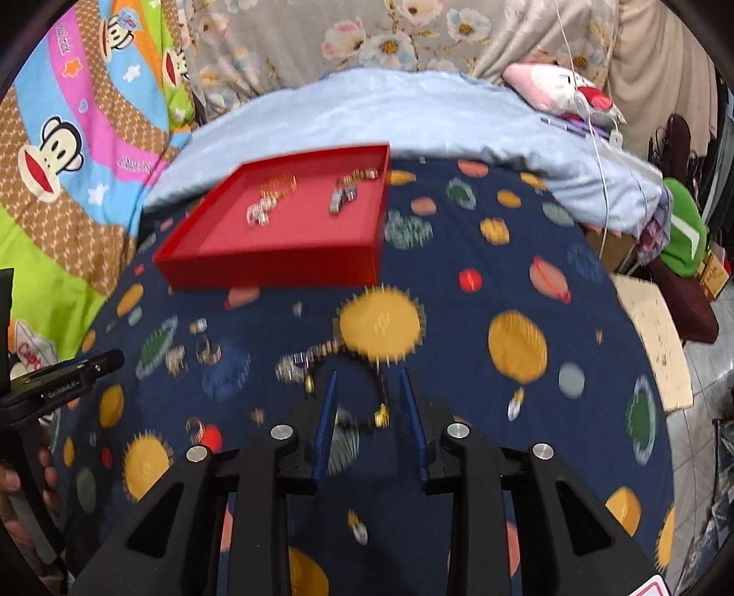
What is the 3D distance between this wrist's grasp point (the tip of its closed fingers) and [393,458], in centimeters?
6.3

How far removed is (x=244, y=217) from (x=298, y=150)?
0.526ft

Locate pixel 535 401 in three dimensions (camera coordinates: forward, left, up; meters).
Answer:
(0.164, -0.115, -0.064)

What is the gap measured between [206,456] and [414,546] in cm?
13.2

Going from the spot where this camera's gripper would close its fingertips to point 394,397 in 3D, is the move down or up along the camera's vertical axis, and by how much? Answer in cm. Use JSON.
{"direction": "down", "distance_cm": 2.2}

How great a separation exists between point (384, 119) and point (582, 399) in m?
0.574

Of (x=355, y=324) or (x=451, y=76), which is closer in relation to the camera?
(x=355, y=324)

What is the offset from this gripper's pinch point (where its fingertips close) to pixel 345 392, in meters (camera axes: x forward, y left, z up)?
(0.058, 0.017, -0.021)

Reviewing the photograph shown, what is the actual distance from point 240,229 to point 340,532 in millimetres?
345

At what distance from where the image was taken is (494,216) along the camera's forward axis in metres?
0.297

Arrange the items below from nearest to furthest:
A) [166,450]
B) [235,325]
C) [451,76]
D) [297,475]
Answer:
[297,475], [166,450], [235,325], [451,76]

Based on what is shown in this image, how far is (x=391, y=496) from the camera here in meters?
0.141

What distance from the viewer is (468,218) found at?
296 millimetres

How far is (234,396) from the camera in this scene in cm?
19.3

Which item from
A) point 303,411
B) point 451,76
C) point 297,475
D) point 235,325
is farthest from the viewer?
point 451,76

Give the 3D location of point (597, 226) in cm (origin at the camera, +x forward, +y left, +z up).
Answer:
(37.1, -41.2, 14.8)

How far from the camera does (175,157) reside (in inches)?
22.23

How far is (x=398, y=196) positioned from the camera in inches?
13.20

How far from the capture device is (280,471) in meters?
0.066

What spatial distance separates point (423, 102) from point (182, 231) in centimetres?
67.5

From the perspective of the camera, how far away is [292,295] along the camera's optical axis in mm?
247

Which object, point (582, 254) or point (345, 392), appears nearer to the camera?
point (345, 392)

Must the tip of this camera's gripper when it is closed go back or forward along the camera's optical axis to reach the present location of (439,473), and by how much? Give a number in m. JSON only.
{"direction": "back", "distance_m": 0.063}

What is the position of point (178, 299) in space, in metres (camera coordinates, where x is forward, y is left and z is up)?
(0.267, 0.212, 0.010)

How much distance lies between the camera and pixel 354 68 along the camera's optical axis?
2.709ft

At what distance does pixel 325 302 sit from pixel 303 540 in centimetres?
18.3

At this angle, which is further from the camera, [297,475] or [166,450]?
[166,450]
